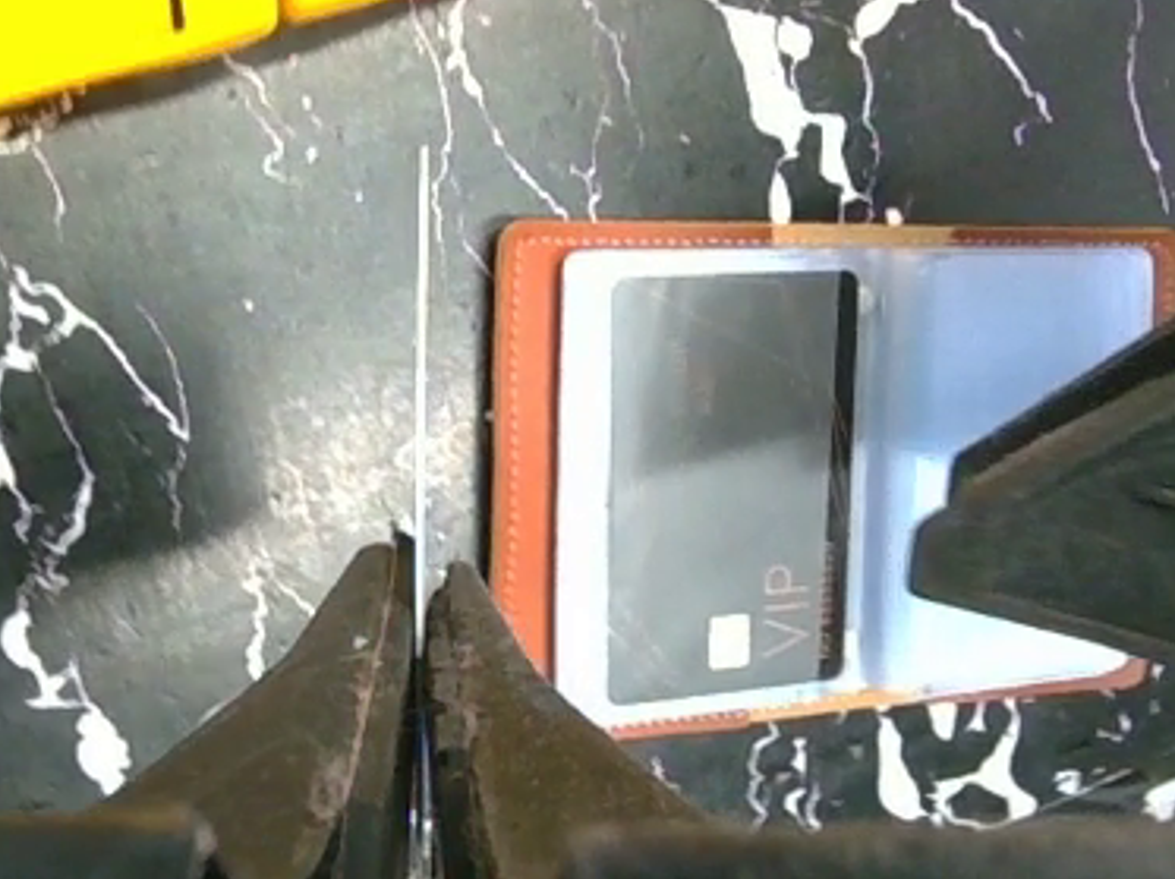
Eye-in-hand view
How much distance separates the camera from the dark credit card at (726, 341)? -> Depth: 26.6 centimetres.
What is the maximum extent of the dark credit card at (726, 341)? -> Best guess, 8.4 centimetres.
